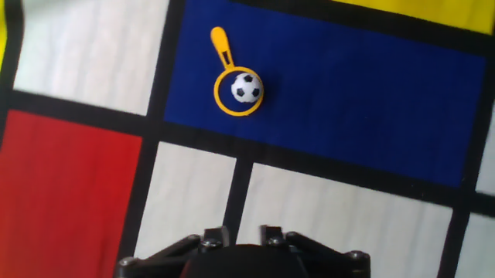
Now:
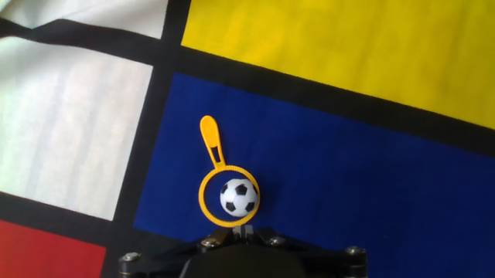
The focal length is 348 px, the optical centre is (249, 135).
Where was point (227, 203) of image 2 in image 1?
[237, 89]
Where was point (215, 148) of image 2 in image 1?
[225, 52]
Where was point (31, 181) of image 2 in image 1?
[78, 86]
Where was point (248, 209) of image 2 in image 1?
[255, 94]
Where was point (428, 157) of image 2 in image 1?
[399, 51]
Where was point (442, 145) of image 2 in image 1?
[410, 40]
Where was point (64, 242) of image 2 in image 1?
[108, 134]
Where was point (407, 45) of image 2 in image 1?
out of view
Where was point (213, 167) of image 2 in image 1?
[224, 69]
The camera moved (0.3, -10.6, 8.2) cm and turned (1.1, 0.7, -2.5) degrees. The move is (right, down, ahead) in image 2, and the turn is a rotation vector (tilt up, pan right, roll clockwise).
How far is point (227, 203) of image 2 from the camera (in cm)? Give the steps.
Match in image 1: (237, 89)
Lens distortion: small
Without the rotation = (237, 89) rotated by (-1.1, -0.7, 2.5) degrees = (235, 95)
Parallax in y = 95 - 203 = -108 px
Pixels from centre = 95 - 135 = -40 px
Depth = (focal length * move down - pixels from centre * move ahead) / parallax = (348 * (-10.6) - (-40) * 8.2) / (-108) = (-3688.8 - (-328)) / (-108) = -3360.8 / (-108) = 31.1 cm
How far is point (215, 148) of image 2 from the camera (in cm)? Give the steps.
Match in image 1: (225, 52)
Lens distortion: small
Without the rotation = (225, 52) rotated by (-1.1, -0.7, 2.5) degrees = (224, 58)
Parallax in y = 58 - 148 = -90 px
Pixels from centre = 58 - 135 = -77 px
Depth = (focal length * move down - pixels from centre * move ahead) / parallax = (348 * (-10.6) - (-77) * 8.2) / (-90) = (-3688.8 - (-631.4)) / (-90) = -3057.4 / (-90) = 34.0 cm
